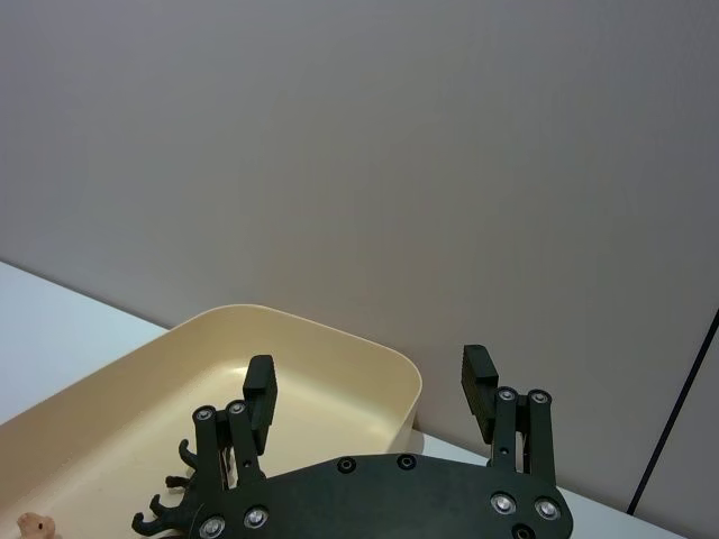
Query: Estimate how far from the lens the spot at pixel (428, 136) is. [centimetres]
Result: 34.7 cm
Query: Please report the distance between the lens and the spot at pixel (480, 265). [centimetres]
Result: 36.7 cm
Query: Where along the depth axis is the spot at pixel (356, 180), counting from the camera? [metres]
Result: 0.386 m
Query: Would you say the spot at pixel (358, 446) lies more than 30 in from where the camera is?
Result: no
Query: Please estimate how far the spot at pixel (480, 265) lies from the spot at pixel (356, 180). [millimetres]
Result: 128 mm
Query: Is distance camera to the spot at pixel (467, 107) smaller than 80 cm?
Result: yes
